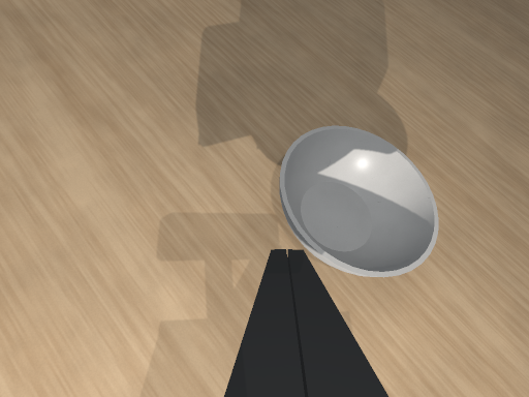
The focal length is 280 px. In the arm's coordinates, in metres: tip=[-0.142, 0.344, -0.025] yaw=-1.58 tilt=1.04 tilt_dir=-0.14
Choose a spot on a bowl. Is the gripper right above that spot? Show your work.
Bowl: at (358, 202)
Going straight down, the gripper lands at: (263, 278)
Error right in the image ~ 0.076 m
Error up in the image ~ 0.064 m
Image right, in the arm's axes = (cos(yaw), sin(yaw)) = (cos(-1.58), sin(-1.58)) = (-0.009, -1.000)
Image up, in the arm's axes = (-sin(yaw), cos(yaw)) = (1.000, -0.009)
Move = error right * image right + error up * image up = 0.076 * (-0.009, -1.000) + 0.064 * (1.000, -0.009) = (0.063, -0.077) m
Goal = tip + move = (-0.142, 0.344) + (0.063, -0.077) = (-0.079, 0.267) m
Length of the move = sqrt(0.063**2 + (-0.077)**2) = 0.099 m
Lined up (within 0.02 m)? 0.099 >= 0.02, so no
